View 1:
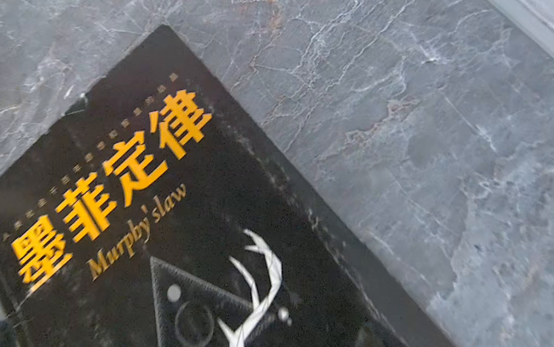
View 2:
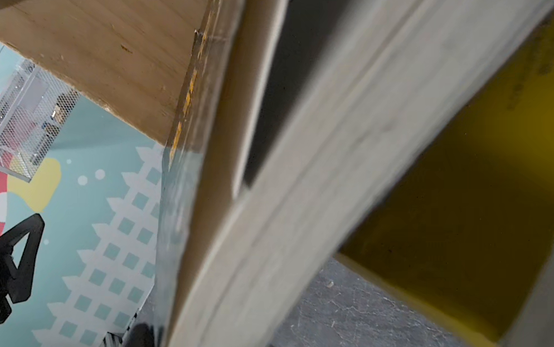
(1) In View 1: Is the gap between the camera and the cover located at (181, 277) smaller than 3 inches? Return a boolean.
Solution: False
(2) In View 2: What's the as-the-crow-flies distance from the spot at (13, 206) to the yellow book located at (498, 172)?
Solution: It's about 31.1 inches.
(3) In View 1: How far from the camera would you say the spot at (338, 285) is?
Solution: About 6.3 inches from the camera.
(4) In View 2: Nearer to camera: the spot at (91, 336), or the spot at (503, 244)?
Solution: It looks like the spot at (503, 244) is nearer.
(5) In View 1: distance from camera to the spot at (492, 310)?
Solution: Around 7.0 inches.
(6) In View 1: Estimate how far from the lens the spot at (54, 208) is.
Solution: The depth is 6.7 inches.
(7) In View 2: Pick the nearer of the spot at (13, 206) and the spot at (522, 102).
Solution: The spot at (522, 102) is nearer.
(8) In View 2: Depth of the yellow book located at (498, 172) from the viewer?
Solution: Maybe 4.4 inches.
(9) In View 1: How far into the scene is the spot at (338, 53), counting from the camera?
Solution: Somewhere near 7.7 inches.
